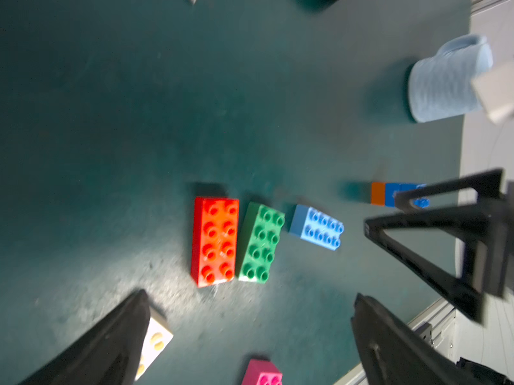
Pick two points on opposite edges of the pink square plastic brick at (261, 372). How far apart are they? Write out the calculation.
Physical span ≈ 3.4 cm
Opposite edges: (245, 372), (280, 372)
Span in pixels = 280 - 245 = 35 px
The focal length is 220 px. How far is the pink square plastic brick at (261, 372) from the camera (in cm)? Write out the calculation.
Distance = focal length · physical span / span in pixels = 220 · 3.4 / 35 = 21.4 cm
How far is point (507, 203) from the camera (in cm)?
12.3
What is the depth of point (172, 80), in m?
0.16
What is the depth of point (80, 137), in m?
0.14
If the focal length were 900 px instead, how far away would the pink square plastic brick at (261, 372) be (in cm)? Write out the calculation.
Distance = focal length · physical span / span in pixels = 900 · 3.4 / 35 = 87.4 cm
